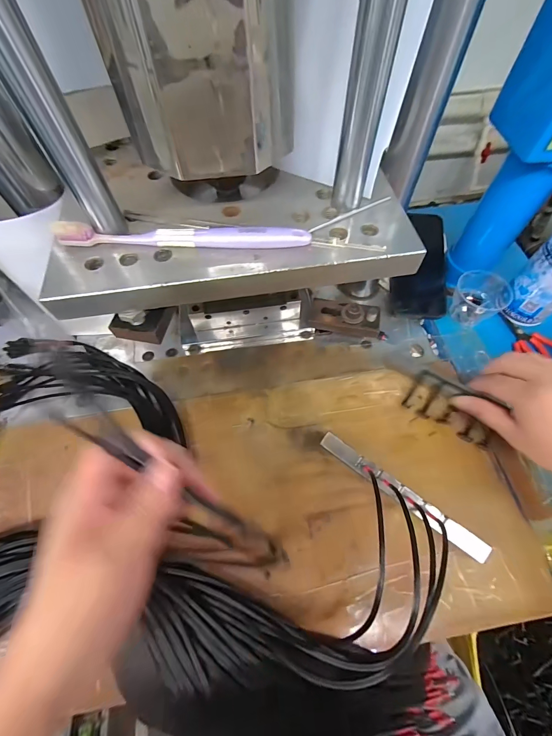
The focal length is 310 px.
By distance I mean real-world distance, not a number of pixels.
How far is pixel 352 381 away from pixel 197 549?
24.5cm

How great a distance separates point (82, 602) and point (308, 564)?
19.3cm

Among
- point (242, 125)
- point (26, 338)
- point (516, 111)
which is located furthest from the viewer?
point (26, 338)

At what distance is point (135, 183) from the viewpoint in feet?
0.903

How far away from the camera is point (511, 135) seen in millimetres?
291

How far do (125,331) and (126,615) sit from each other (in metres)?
0.197

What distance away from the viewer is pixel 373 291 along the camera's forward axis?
45.7 cm

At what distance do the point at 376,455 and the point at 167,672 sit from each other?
266 millimetres

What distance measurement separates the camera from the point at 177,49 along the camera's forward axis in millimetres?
153

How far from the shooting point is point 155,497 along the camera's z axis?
0.653 feet

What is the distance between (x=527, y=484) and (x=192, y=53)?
45.0 centimetres

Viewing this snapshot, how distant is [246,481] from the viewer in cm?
33.0

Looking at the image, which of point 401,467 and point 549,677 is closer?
point 401,467

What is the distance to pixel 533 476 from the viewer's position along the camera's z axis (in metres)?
0.330

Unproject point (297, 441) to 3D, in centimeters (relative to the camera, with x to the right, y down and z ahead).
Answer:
(2.4, 8.3, 35.3)

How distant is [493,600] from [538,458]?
5.34 inches

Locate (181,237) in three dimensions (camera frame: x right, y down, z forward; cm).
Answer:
(-6.9, -9.5, 22.8)

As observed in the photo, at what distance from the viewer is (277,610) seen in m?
0.278

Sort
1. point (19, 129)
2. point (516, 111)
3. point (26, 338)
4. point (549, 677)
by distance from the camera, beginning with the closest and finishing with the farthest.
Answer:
point (19, 129) → point (516, 111) → point (26, 338) → point (549, 677)

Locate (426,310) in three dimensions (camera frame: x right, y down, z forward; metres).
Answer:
(0.310, -0.118, 0.644)

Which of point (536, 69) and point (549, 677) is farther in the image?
point (549, 677)

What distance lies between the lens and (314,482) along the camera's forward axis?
33.1 centimetres

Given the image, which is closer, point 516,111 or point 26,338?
point 516,111
